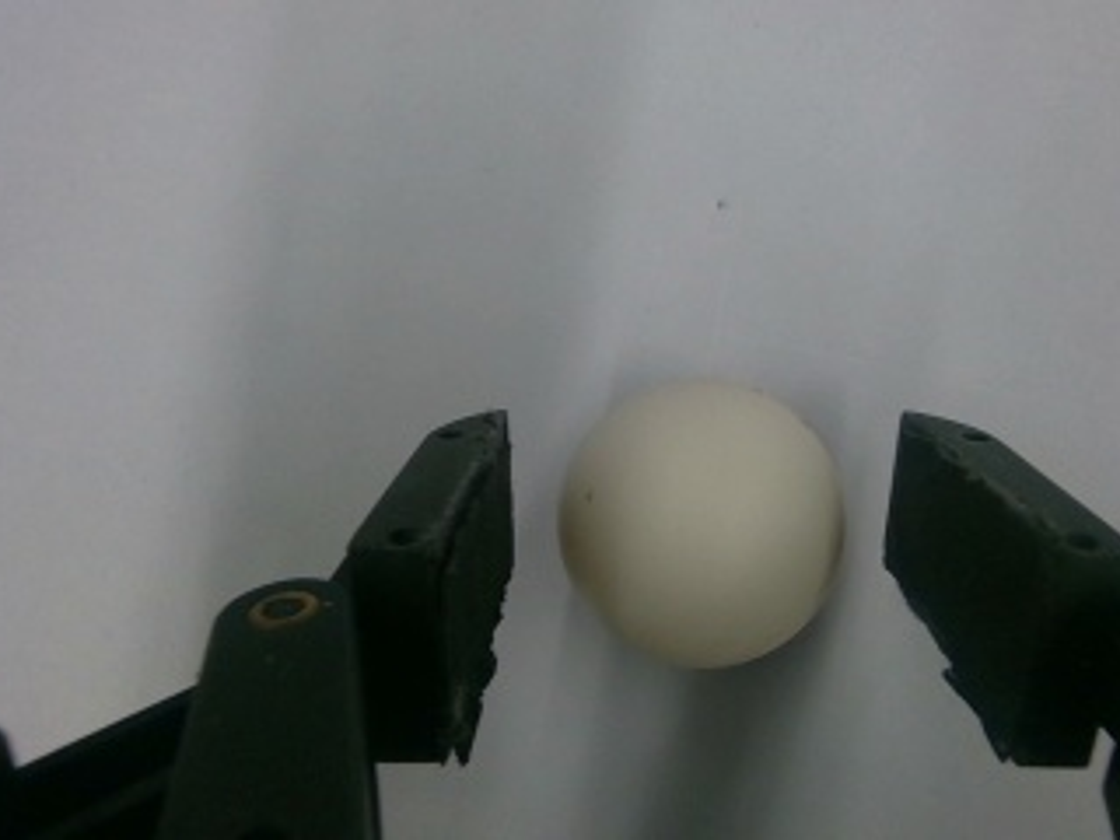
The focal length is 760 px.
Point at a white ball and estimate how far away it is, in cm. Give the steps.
Location: (701, 523)
Edge pixels: (561, 523), (841, 523)
Size in the image = 841 - 561 = 280 px
True size ≈ 3.6 cm
Distance from the camera = focal length * true size / size in the image = 760 * 3.6 / 280 = 9.8 cm
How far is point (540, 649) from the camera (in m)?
0.129
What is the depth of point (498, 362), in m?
0.131
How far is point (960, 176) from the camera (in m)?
0.122
